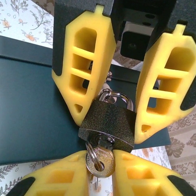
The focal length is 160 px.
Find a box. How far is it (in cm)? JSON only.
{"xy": [15, 118], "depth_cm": 8.9}
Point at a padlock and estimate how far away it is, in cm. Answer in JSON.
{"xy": [107, 124], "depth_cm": 8.7}
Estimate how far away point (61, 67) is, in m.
0.080
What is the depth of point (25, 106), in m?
0.094
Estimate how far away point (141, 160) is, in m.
0.077
